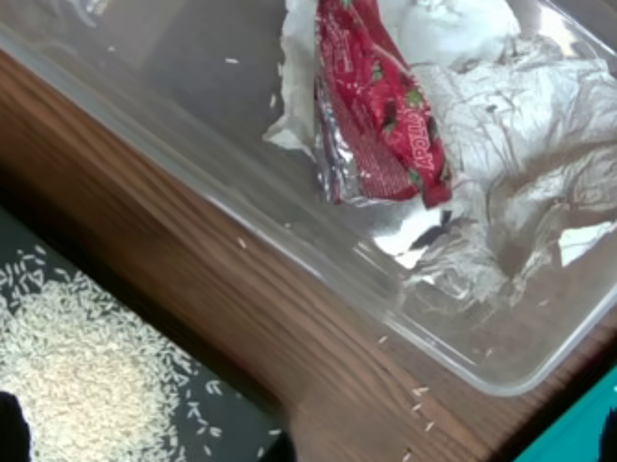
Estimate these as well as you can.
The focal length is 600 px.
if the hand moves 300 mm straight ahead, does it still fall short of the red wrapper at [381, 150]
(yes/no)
no
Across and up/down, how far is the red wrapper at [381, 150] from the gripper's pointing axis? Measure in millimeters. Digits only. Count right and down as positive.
31, 25
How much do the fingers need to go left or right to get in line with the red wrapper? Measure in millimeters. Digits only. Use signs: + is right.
31
